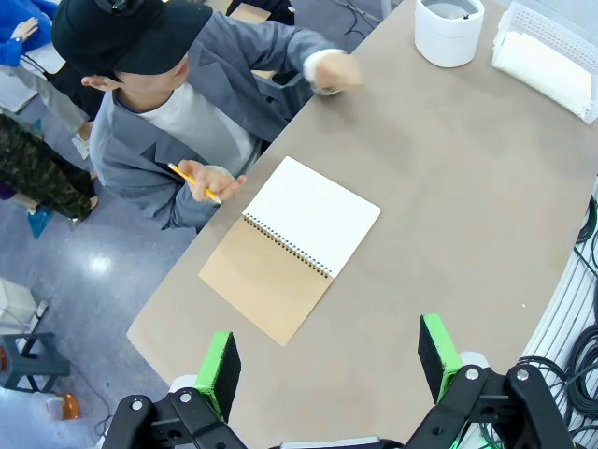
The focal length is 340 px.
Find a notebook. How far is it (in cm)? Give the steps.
Pixel: (295, 236)
Opposite edges: (240, 311), (334, 183)
Size in pixels = √((334 - 240)² + (311 - 183)²) = 159 px
Physical size ≈ 28.0 cm
Depth = focal length · physical size / size in pixels = 340 · 28.0 / 159 = 59.9 cm
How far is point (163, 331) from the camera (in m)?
0.591
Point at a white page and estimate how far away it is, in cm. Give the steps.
Pixel: (314, 212)
Opposite edges: (267, 180), (359, 244)
Size in pixels = √((359 - 267)² + (244 - 180)²) = 112 px
Physical size ≈ 20.7 cm
Depth = focal length · physical size / size in pixels = 340 · 20.7 / 112 = 62.8 cm
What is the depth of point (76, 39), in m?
0.279
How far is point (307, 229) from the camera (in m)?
0.583
